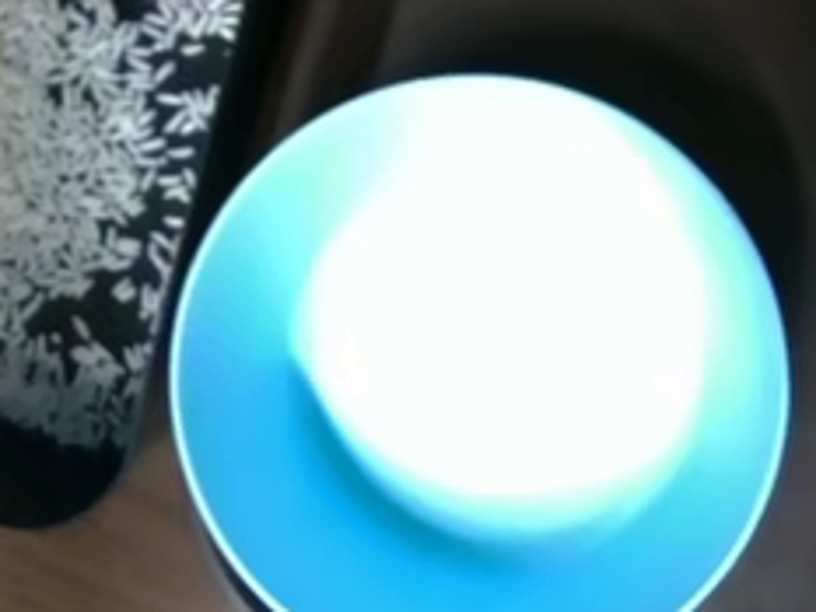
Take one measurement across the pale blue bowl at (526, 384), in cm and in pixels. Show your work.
True size ~ 12.0 cm
Endpoints: (173, 384), (789, 384)
Size in the image = 789 - 173 = 616 px
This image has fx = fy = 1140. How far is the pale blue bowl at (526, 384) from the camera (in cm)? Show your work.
Distance from the camera = focal length * true size / size in the image = 1140 * 12.0 / 616 = 22.2 cm
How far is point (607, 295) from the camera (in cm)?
25.5
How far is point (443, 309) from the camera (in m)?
0.263
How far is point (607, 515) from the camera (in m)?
0.260
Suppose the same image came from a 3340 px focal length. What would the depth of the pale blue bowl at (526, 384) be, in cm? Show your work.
Distance from the camera = focal length * true size / size in the image = 3340 * 12.0 / 616 = 65.1 cm
